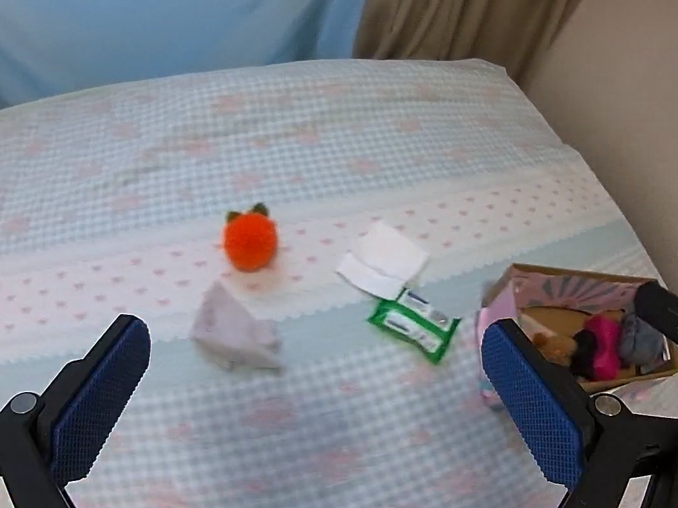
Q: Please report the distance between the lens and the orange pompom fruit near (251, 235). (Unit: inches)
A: 21 in.
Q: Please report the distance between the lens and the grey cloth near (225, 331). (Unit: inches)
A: 19 in.
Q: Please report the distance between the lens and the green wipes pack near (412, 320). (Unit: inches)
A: 21 in.
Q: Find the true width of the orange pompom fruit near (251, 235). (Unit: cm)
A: 7 cm.
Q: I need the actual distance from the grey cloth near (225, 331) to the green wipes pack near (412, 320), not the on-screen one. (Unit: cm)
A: 25 cm.
